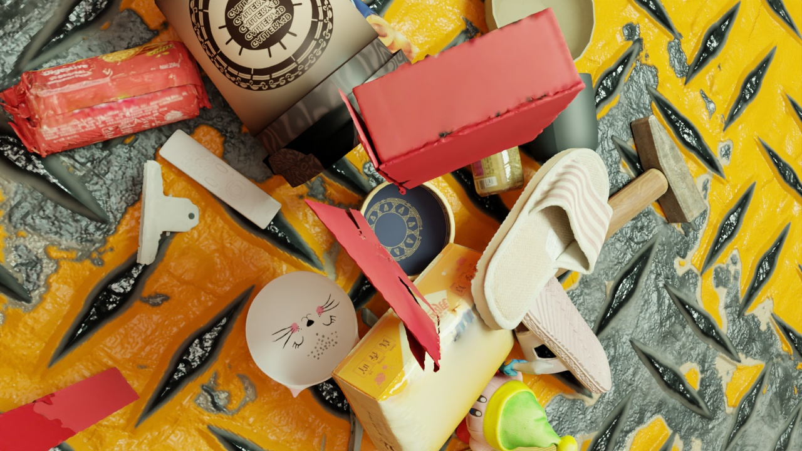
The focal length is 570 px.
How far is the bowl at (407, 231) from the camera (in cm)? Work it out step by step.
Edge pixels: (381, 183), (438, 253)
Real size parallel to the image plane ≈ 10.2 cm
Size in pixels = √((438 − 381)² + (253 − 183)²) = 90 px
Depth = focal length × real size ÷ size in pixels = 570 × 10.2 ÷ 90 = 64.6 cm
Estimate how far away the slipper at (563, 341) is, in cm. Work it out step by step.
Edge pixels: (553, 275), (605, 392)
Real size parallel to the image plane ≈ 15.6 cm
Size in pixels = √((605 − 553)² + (392 − 275)²) = 128 px
Depth = focal length × real size ÷ size in pixels = 570 × 15.6 ÷ 128 = 69.5 cm
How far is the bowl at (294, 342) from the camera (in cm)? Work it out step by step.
Edge pixels: (334, 282), (263, 373)
Real size parallel to the image plane ≈ 12.0 cm
Size in pixels = √((334 − 263)² + (373 − 282)²) = 115 px
Depth = focal length × real size ÷ size in pixels = 570 × 12.0 ÷ 115 = 59.5 cm
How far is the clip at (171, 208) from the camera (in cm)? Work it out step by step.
Edge pixels: (155, 160), (146, 264)
Real size parallel to the image plane ≈ 10.3 cm
Size in pixels = √((155 − 146)² + (264 − 160)²) = 104 px
Depth = focal length × real size ÷ size in pixels = 570 × 10.3 ÷ 104 = 56.5 cm
